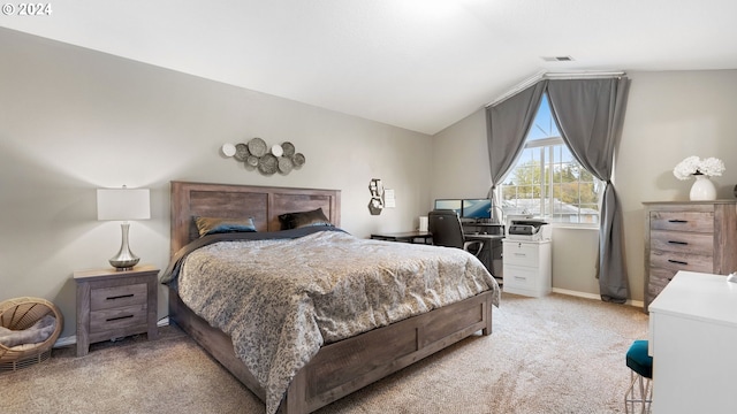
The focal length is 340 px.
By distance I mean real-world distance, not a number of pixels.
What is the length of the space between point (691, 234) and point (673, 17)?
1917 mm

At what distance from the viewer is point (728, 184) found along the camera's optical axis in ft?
11.1

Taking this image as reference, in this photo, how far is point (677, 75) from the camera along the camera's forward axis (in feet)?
12.1

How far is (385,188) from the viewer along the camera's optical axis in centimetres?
528

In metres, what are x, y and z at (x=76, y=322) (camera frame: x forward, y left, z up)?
(2.55, 2.17, -0.86)

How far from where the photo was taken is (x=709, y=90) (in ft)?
11.5

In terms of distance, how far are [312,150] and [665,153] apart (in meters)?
3.98

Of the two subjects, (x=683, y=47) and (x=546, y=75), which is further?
(x=546, y=75)

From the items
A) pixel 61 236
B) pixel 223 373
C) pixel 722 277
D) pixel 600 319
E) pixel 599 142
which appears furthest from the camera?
pixel 599 142

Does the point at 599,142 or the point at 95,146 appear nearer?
the point at 95,146

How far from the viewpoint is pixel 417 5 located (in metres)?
2.87

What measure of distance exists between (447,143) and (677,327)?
16.1 ft

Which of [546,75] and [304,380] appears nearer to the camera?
[304,380]

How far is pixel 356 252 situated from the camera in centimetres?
268

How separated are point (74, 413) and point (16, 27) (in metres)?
2.77

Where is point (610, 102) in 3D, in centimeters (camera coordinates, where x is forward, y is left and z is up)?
(399, -282, 121)

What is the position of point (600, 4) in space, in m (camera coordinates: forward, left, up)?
(2.64, -1.79, 1.57)

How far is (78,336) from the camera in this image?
249 cm

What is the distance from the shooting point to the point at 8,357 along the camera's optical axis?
2.23m

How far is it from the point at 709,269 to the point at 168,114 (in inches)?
204

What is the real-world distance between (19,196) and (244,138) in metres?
1.88

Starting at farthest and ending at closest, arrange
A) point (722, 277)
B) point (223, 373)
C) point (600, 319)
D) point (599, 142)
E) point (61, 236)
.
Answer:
point (599, 142) > point (600, 319) > point (61, 236) > point (223, 373) > point (722, 277)

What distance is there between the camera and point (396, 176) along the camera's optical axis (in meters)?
5.45
